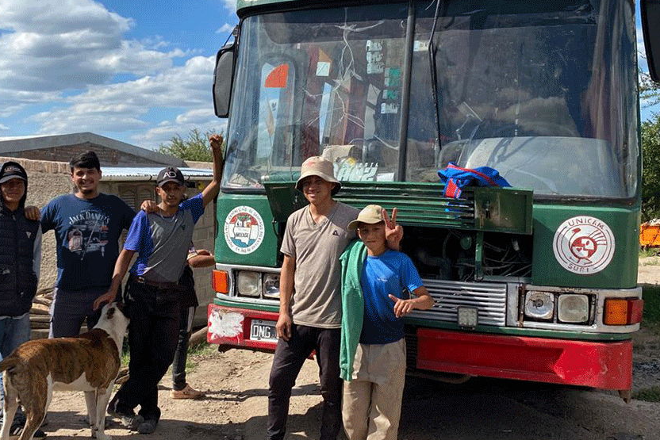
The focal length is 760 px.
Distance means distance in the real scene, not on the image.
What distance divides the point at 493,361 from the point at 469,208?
0.98 meters

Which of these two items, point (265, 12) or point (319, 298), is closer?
point (319, 298)

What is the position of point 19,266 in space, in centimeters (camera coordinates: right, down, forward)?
(-204, 31, 490)

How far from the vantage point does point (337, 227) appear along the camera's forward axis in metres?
4.51

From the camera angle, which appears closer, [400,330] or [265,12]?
[400,330]

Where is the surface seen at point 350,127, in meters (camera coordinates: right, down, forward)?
(0.13, -0.62, 5.13)

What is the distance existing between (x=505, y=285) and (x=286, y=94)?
200 cm

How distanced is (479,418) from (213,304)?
87.0 inches

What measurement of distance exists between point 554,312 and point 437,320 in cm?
68

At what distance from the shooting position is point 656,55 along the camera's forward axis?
492 centimetres

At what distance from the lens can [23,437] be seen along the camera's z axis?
4.44m

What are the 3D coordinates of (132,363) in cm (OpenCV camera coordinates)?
(-145, 105, 549)

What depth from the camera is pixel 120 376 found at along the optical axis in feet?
22.9

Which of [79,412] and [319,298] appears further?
[79,412]

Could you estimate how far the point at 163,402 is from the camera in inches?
253

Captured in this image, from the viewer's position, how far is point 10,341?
195 inches

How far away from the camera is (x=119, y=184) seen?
32.9 feet

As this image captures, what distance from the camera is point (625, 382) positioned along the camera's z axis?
449cm

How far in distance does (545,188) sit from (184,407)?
11.3 feet

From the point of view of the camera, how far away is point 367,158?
5039mm

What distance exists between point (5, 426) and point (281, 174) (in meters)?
2.39
